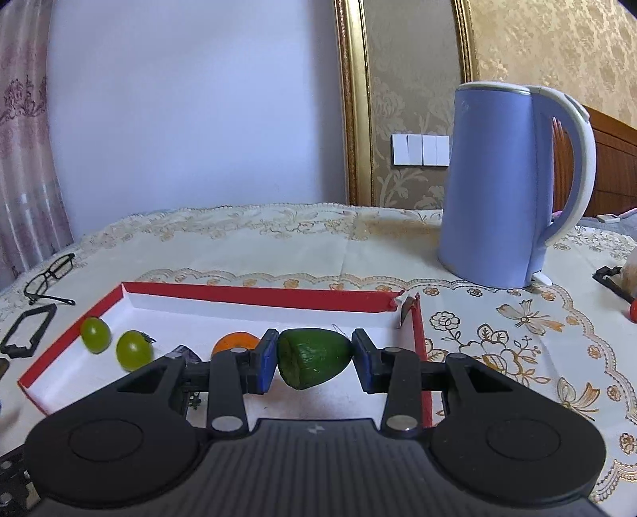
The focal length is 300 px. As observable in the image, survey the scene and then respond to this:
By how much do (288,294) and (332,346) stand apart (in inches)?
5.67

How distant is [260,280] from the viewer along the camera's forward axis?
35.8 centimetres

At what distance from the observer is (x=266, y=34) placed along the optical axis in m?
0.70

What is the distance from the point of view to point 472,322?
251 mm

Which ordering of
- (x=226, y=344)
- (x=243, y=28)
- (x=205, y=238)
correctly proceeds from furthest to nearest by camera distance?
(x=243, y=28) → (x=205, y=238) → (x=226, y=344)

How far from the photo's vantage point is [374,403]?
0.612 ft

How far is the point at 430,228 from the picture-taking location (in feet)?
1.54

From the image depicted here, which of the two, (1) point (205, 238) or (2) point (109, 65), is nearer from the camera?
(1) point (205, 238)

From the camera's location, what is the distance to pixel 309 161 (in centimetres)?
88.8

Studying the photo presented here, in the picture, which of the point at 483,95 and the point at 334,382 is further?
the point at 483,95

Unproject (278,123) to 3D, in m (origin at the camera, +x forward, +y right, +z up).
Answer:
(0.837, -0.114, 0.434)

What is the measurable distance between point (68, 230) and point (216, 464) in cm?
147.7

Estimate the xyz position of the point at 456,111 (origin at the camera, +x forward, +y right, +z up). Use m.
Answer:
(0.289, 0.167, 0.182)

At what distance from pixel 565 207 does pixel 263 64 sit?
2.865 ft

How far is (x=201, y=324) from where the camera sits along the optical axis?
0.27m

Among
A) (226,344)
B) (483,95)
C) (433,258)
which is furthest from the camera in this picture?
(433,258)

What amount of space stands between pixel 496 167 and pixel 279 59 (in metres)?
0.78

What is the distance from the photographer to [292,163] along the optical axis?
2.926 feet

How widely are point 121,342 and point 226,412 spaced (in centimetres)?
20.7

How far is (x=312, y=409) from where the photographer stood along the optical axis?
0.19 metres

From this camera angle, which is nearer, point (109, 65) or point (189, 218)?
point (189, 218)

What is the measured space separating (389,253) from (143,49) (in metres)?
1.06

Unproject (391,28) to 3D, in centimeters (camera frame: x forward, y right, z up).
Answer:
(61.6, 21.4, 66.3)
